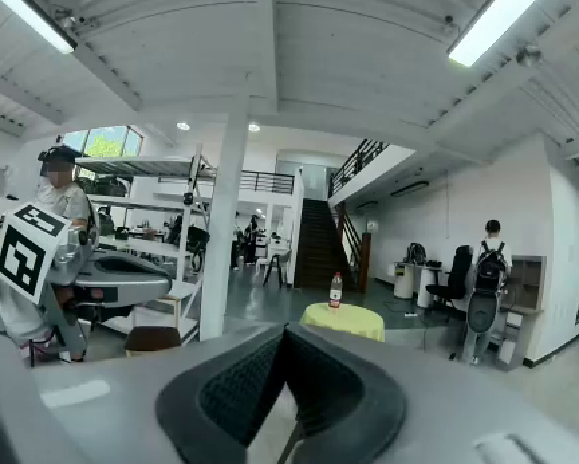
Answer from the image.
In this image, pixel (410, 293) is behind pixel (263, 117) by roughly 5.2 ft.
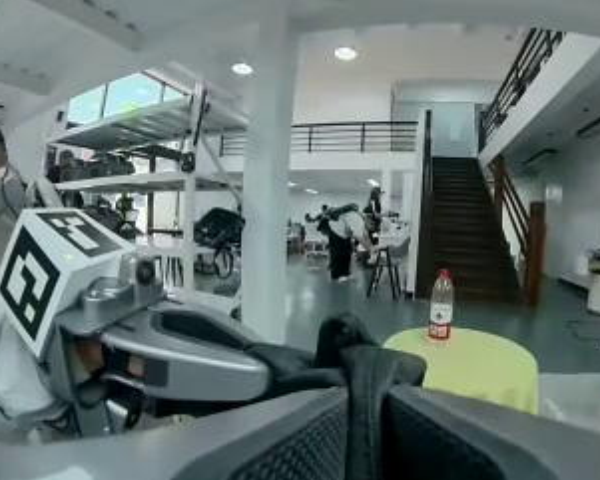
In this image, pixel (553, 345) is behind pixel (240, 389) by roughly 5.4 ft.
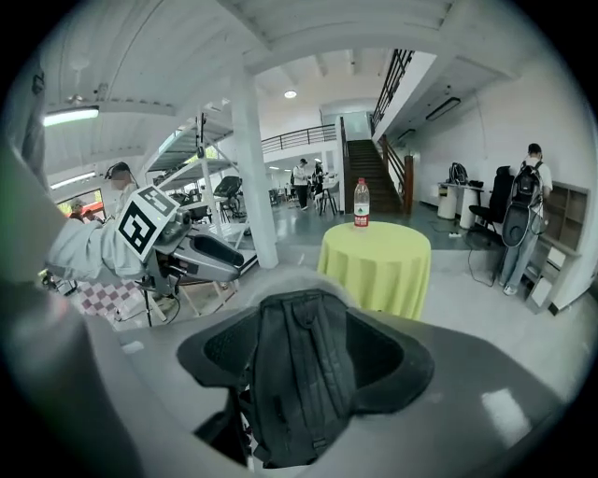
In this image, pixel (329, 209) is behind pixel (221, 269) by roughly 11.2 ft.
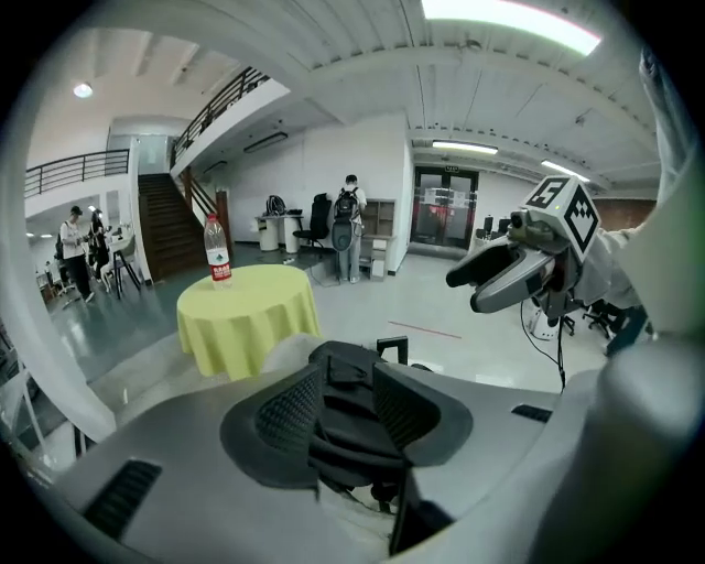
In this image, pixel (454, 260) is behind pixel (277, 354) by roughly 12.3 ft.
